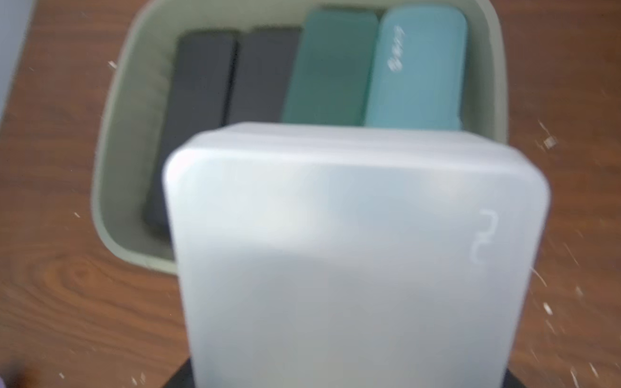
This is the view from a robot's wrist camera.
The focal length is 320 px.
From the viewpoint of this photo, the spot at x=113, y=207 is 0.326 m away.
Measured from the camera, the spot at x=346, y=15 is 0.292 m away.
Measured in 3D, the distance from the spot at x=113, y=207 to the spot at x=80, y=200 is 0.111 m.
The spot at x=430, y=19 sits 0.273 m from the camera.
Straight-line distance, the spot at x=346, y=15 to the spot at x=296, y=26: 0.061 m.
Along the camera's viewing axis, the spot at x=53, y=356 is 0.371 m out.
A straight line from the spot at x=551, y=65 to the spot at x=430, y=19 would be 0.124 m long.
